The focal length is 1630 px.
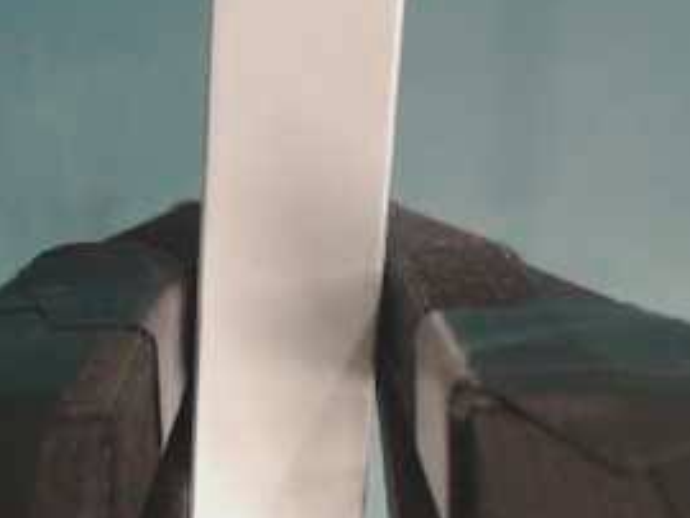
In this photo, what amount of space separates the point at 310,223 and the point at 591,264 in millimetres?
365

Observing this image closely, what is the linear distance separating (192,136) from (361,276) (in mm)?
341

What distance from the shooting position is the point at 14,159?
471 millimetres

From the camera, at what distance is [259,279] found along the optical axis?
0.134 metres

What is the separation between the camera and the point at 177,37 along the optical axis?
0.462m

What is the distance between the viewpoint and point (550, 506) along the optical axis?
0.242ft

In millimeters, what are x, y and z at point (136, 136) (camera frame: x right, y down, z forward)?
(-60, -35, 469)

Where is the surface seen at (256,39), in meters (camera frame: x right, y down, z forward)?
(-0.007, -0.017, 0.127)

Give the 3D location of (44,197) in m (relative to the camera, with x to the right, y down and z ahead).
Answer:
(-0.088, -0.018, 0.474)

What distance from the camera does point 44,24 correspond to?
460 mm

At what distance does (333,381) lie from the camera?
0.137 m

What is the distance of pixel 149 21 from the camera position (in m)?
0.460

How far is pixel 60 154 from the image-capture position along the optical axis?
47.0 cm

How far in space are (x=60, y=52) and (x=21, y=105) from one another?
2.0 centimetres

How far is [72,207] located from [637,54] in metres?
0.170

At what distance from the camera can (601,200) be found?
483mm

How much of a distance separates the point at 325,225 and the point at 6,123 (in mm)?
351
